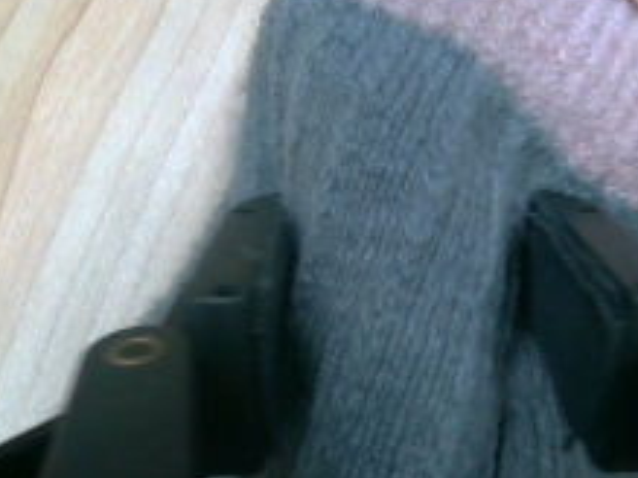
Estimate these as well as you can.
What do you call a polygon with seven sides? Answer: A heptagon
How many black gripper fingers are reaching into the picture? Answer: Two
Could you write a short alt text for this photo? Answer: A blurry close-up of a robot gripper's dark jaws around ribbed knitted fabric on a wooden surface.
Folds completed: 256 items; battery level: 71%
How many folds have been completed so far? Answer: 256 items
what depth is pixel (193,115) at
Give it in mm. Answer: approx. 129 mm
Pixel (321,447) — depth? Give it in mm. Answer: approx. 77 mm
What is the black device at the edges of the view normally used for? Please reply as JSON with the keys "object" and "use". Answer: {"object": "gripper", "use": "grasping and holding things"}
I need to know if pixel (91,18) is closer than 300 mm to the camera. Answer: yes
